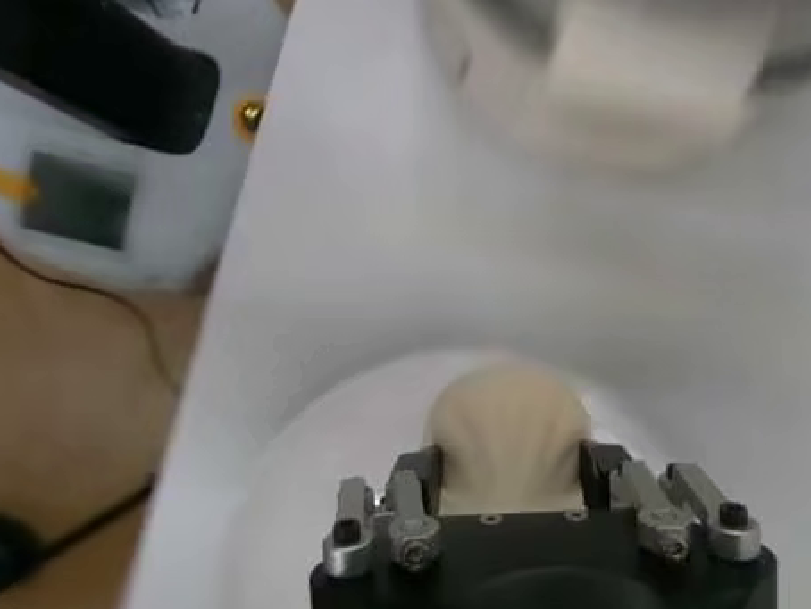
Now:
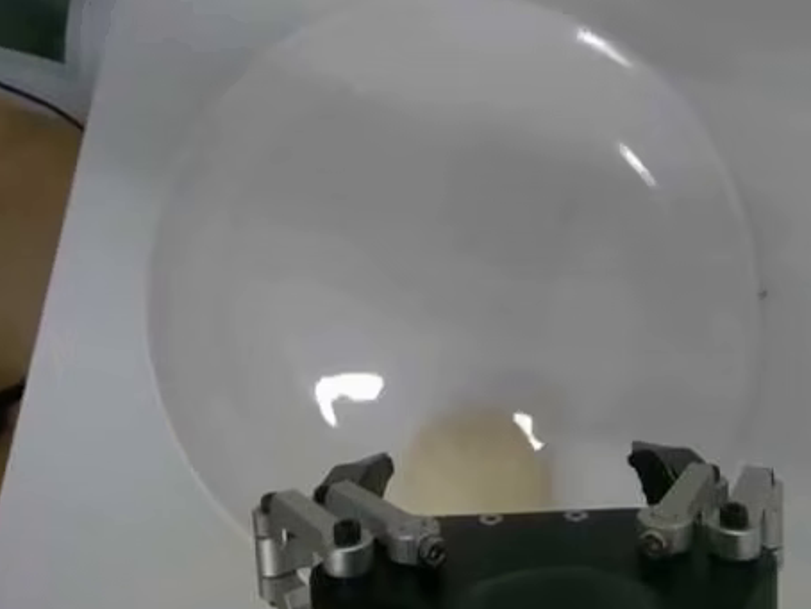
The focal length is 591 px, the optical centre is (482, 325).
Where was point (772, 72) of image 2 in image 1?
[707, 381]
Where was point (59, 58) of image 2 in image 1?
[118, 246]
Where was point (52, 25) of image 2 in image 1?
[114, 221]
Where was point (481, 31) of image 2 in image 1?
[472, 371]
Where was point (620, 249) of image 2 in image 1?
hidden
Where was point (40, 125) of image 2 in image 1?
[91, 283]
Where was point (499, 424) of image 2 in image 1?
out of view
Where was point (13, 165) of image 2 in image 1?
[65, 318]
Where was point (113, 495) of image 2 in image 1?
out of view
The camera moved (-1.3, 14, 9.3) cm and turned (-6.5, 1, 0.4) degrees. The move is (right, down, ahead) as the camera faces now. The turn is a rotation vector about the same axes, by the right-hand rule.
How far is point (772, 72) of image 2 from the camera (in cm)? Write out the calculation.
In image 1: (707, 381)
Lens distortion: small
Corrected for the turn = (707, 381) rotated by (6.5, -1, -0.4) degrees = (695, 312)
Shift in y = 312 - 72 = 240 px
Pixels from centre = 312 - 325 = -13 px
Depth = (focal length * move down - pixels from centre * move ahead) / shift = (591 * 14 - (-13) * 9.3) / 240 = (8274 - (-120.9)) / 240 = 8394.9 / 240 = 35.0 cm
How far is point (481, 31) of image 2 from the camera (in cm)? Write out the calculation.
In image 1: (472, 371)
Lens distortion: small
Corrected for the turn = (472, 371) rotated by (6.5, -1, -0.4) degrees = (462, 304)
Shift in y = 304 - 31 = 273 px
Pixels from centre = 304 - 325 = -21 px
Depth = (focal length * move down - pixels from centre * move ahead) / shift = (591 * 14 - (-21) * 9.3) / 273 = (8274 - (-195.3)) / 273 = 8469.3 / 273 = 31.0 cm
